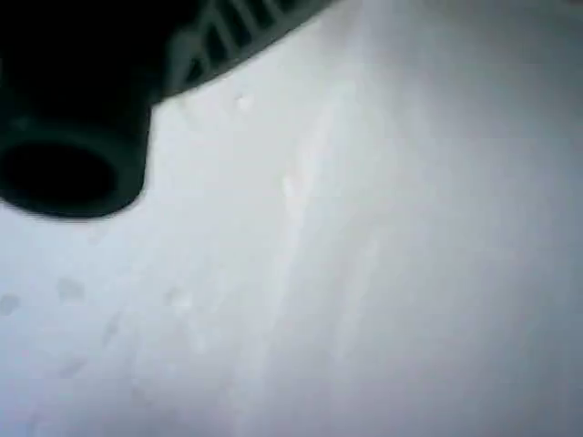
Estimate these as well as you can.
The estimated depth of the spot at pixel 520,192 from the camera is 0.229m.
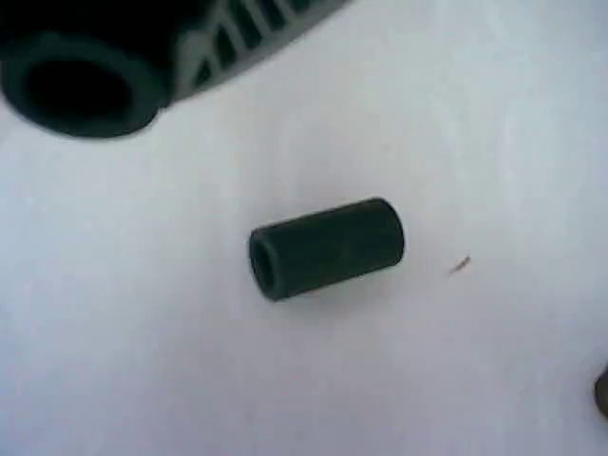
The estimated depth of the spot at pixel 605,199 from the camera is 0.209m.
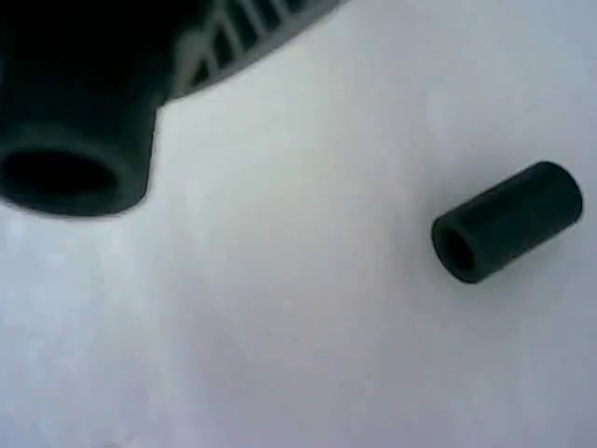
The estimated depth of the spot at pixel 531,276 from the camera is 0.208m.
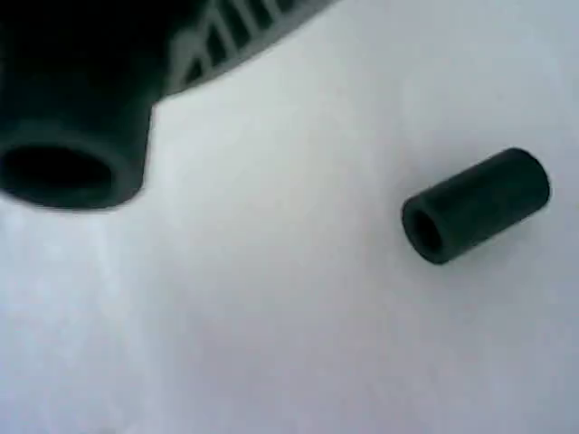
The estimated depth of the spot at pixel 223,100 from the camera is 0.215m.
